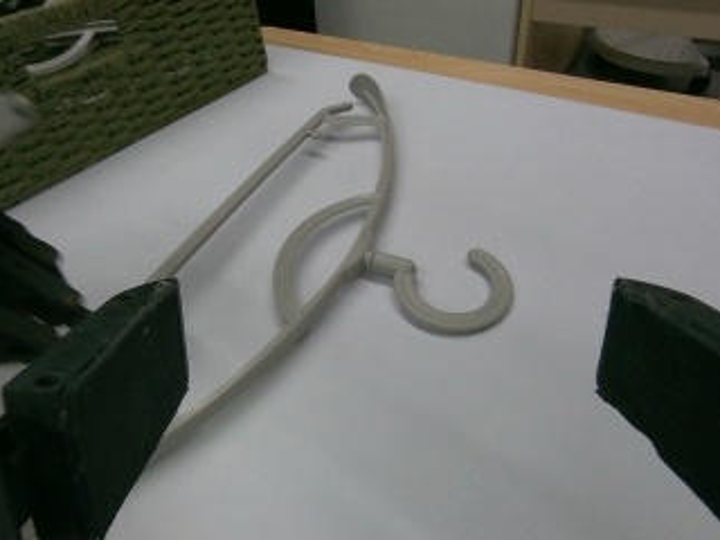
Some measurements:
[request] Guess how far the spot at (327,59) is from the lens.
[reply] About 539 millimeters.
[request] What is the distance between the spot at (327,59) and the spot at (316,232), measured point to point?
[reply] About 301 millimeters.
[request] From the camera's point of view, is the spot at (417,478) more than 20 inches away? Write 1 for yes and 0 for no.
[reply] 0
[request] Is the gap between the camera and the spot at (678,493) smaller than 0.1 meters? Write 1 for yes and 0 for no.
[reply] 0
